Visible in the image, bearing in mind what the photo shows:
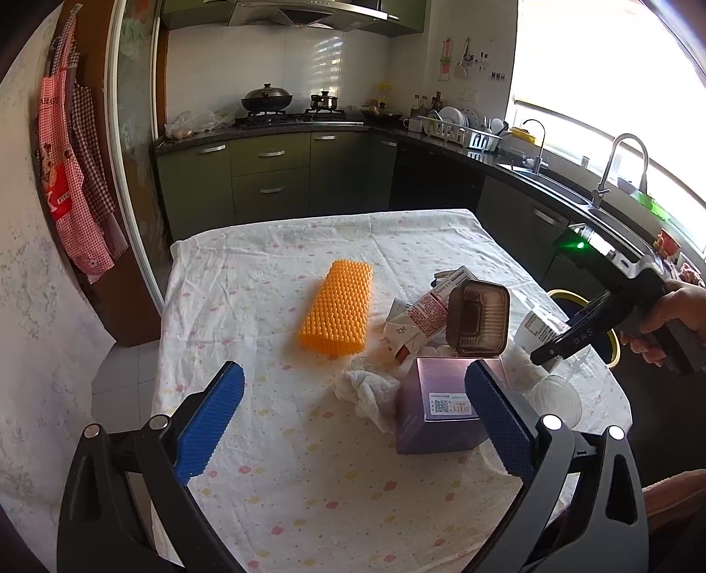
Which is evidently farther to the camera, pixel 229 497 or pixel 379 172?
pixel 379 172

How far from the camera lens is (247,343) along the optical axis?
27.8 cm

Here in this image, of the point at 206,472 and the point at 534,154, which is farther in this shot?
the point at 534,154

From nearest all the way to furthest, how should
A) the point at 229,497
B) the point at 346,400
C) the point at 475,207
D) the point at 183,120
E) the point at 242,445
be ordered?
the point at 229,497, the point at 242,445, the point at 346,400, the point at 475,207, the point at 183,120

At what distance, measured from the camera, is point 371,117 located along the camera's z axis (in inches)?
63.97

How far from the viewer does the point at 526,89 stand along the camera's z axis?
1.043 meters

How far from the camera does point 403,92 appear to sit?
1677 millimetres

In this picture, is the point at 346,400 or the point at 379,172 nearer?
the point at 346,400

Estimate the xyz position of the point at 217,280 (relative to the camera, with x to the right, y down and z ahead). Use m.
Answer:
(-0.190, -0.008, 0.351)

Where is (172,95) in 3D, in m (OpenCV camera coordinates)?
(-1.169, -1.256, 1.150)

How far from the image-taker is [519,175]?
86.4 centimetres

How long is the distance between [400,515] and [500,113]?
181.9 centimetres

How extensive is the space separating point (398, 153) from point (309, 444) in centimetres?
147.7

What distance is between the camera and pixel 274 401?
231mm

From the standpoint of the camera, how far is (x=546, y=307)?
1.224 feet

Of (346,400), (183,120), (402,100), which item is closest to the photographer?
(346,400)

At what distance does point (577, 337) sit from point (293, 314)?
1.030 ft

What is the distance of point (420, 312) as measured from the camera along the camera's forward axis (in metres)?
0.252

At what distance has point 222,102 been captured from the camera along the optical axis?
53.57 inches

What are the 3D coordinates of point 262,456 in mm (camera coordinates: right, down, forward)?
(-76, 142, 187)

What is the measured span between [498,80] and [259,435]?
6.273 ft

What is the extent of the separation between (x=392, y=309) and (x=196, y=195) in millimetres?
1392

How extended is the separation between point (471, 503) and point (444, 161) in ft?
4.131
